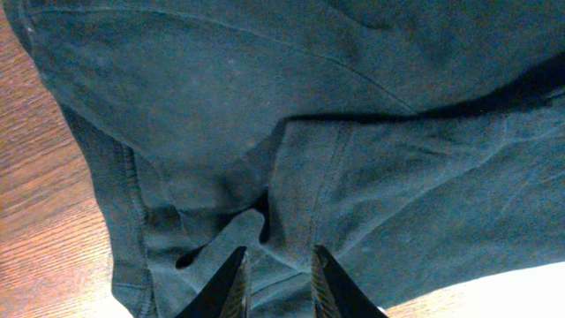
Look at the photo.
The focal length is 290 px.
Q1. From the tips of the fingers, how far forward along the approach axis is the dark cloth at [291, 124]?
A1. That'd be 43 millimeters.

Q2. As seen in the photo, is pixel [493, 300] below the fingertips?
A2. Yes.

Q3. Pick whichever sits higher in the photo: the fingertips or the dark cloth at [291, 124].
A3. In the photo, the dark cloth at [291, 124] appears higher than the fingertips.

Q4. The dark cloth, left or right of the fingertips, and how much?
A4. Roughly 4 millimeters right.

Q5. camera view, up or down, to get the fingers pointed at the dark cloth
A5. In the picture, up.

